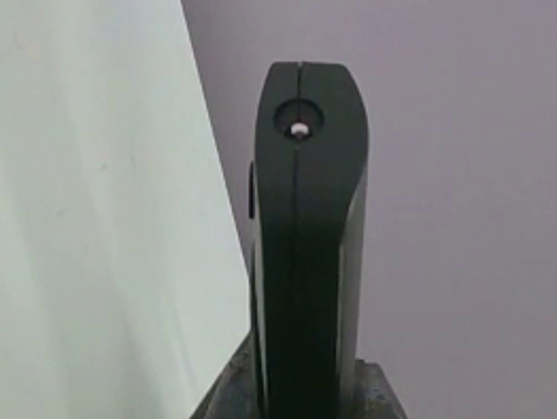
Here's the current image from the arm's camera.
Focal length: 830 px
Prompt: Depth estimate for the spot at (290,209), please. Reply in plain English.
Response: The spot at (290,209) sits about 3.5 in away.

Prompt: Estimate the distance from the camera to the spot at (417,120). Reply in plain English.
Response: About 28.3 in.

Prompt: whats closer to the camera the spot at (24,73) or the spot at (305,32)
Reply in plain English.
Response: That would be the spot at (24,73).

Prompt: Can you tell how far the spot at (419,15) is from the camera? Reply in plain English.
Response: Approximately 27.4 in.

Prompt: I want to know how far the spot at (526,226) is from the camera. Reply in plain English.
Response: Depth: 28.4 in.

Prompt: Checking: how far is the spot at (232,315) from my camera right now? Reply in plain English.
Response: About 26.4 in from the camera.

